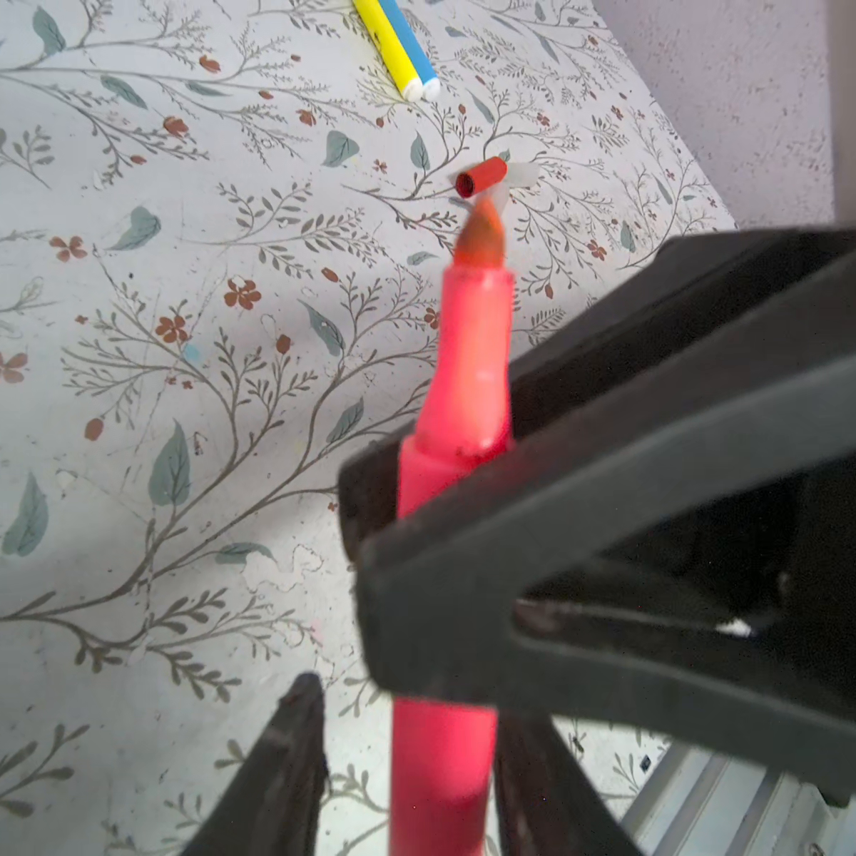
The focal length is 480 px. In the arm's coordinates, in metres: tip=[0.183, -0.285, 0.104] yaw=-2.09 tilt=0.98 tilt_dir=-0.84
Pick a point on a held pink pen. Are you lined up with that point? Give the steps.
Held pink pen: at (465, 415)
Going straight down, the gripper lands at: (409, 700)
Gap right in the picture ≈ -0.018 m (as if seen from straight overhead; perspective puts the point's pixel right of the landing spot)
Gap up in the picture ≈ 0.031 m
Picture right, in the arm's axes = (cos(yaw), sin(yaw)) = (cos(-2.09), sin(-2.09)) = (-0.496, -0.868)
Picture up, in the arm's axes = (-sin(yaw), cos(yaw)) = (0.868, -0.496)
Move = gap right × picture right + gap up × picture up = -0.018 × (-0.496, -0.868) + 0.031 × (0.868, -0.496) = (0.036, 0.000) m
Target = tip + move = (0.183, -0.285) + (0.036, 0.000) = (0.219, -0.285) m
Length of the move = √(0.036² + 0.000²) = 0.036 m
Lined up (within 0.02 m)? 0.036 ≥ 0.02, so no
